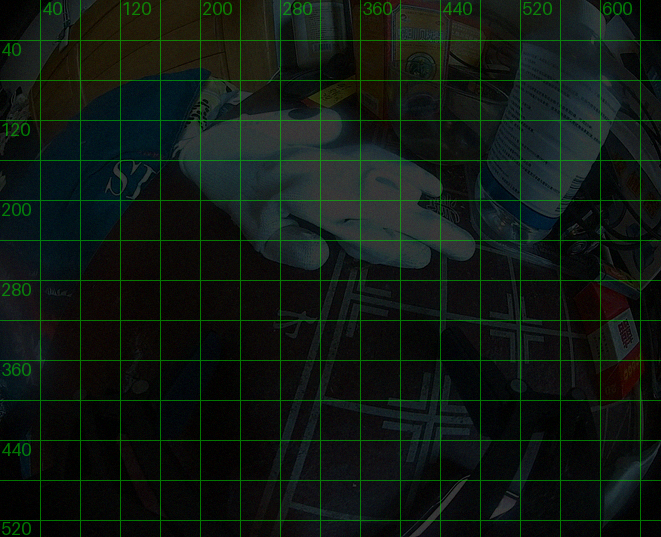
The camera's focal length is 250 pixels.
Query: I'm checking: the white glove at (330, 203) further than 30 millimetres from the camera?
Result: yes
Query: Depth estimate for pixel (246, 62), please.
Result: ~195 millimetres
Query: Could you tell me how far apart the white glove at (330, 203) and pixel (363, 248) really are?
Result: ~15 millimetres
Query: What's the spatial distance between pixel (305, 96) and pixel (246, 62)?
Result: ~127 millimetres
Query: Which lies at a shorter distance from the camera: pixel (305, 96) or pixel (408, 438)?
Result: pixel (408, 438)
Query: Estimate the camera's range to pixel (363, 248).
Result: ~68 millimetres
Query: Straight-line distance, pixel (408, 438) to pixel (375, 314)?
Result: ~35 millimetres
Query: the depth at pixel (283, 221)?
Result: ~70 millimetres
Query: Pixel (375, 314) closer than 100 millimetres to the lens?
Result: yes
